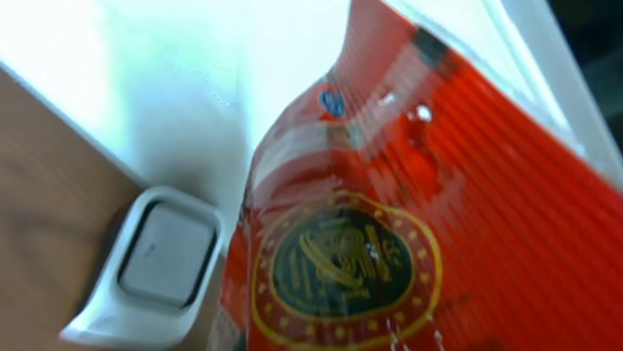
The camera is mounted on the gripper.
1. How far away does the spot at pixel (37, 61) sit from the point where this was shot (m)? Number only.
0.364
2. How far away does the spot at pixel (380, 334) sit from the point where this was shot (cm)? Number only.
6.3
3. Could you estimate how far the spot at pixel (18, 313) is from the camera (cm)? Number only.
30.0
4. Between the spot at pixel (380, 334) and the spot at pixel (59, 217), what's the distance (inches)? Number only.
14.4
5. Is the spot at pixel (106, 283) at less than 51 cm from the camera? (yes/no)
Yes.
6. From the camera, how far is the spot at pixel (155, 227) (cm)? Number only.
31.9
